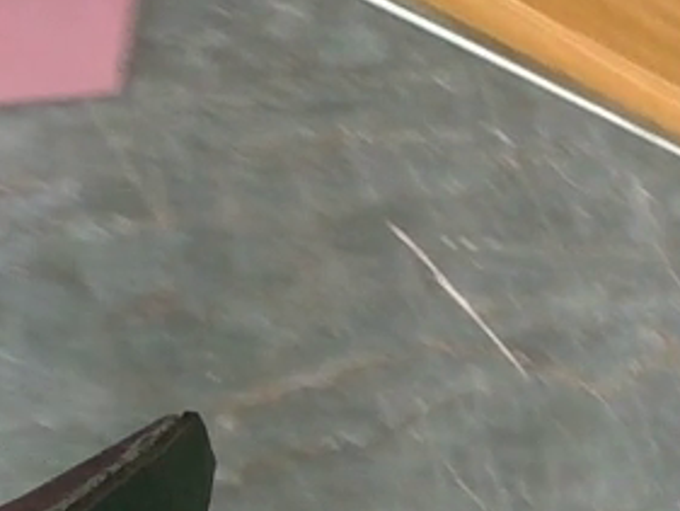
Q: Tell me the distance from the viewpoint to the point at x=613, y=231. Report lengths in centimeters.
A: About 38.3 centimeters
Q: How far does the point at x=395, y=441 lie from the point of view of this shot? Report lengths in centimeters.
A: About 33.7 centimeters
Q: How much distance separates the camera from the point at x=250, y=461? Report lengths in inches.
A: About 12.7 inches
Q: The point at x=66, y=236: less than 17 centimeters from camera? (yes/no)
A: No
